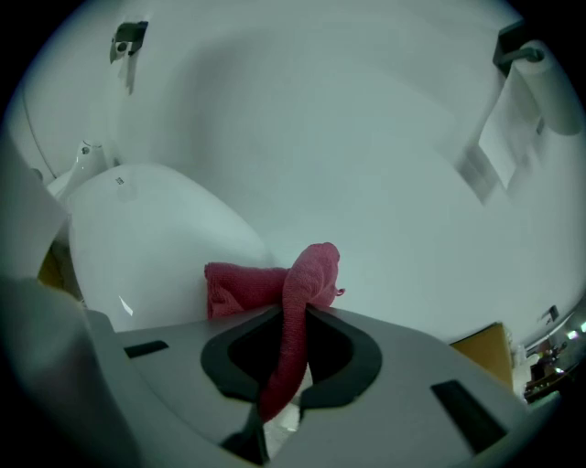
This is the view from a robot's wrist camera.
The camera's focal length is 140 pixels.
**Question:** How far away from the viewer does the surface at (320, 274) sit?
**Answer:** 0.107 m

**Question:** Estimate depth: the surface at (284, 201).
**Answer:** 0.275 m

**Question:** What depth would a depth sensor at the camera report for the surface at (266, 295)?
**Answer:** 0.105 m

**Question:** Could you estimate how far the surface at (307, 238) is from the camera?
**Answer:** 0.307 m

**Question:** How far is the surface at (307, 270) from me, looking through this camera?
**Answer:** 0.105 m

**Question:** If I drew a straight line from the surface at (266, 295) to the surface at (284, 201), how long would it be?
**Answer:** 0.206 m

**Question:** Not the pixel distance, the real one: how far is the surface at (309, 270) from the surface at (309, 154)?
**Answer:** 0.187 m

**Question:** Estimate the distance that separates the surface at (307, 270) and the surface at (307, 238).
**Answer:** 0.204 m

